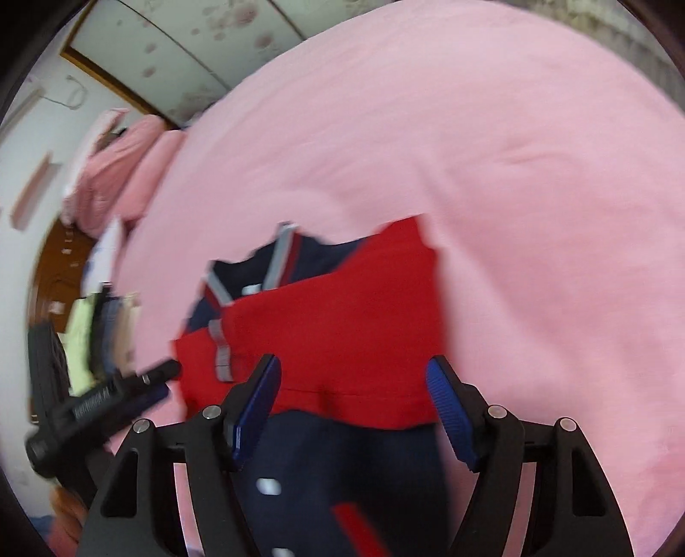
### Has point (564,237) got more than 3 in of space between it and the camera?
Yes

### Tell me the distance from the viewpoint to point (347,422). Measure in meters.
Approximately 0.152 m

